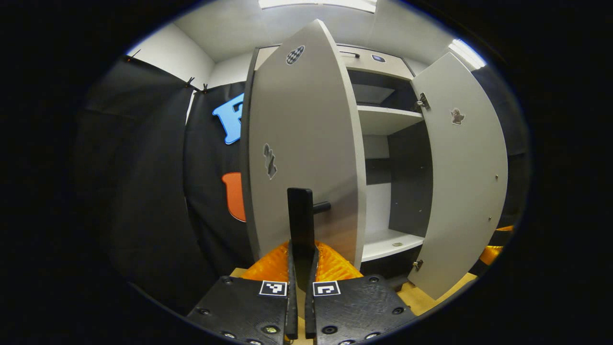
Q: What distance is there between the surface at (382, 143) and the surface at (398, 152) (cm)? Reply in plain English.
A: roughly 8 cm
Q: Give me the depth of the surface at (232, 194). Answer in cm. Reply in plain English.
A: Depth: 73 cm.
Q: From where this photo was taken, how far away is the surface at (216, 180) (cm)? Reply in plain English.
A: Estimated at 72 cm.
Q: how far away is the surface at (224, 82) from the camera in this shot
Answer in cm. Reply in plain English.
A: Roughly 102 cm from the viewpoint.
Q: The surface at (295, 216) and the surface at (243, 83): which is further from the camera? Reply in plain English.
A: The surface at (243, 83) is farther.
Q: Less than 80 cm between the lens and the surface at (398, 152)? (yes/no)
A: yes
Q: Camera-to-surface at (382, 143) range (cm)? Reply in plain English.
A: About 55 cm.
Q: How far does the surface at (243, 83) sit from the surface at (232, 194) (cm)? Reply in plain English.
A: About 78 cm, straight-line.
